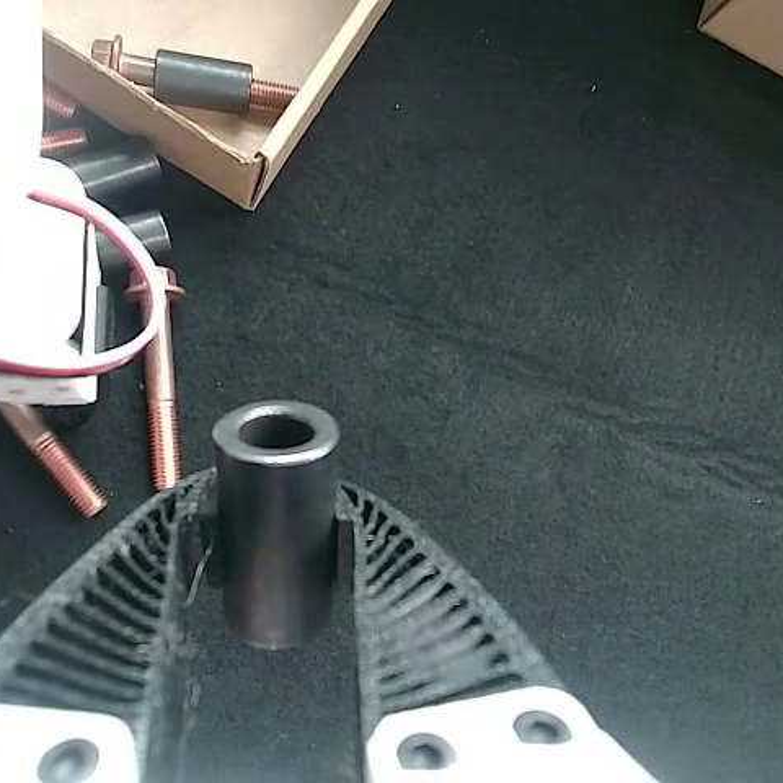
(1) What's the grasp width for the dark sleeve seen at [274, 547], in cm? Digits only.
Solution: 2.0
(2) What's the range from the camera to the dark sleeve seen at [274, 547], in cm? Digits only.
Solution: 11.9
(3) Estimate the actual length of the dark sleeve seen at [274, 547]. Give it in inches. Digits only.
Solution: 1.7
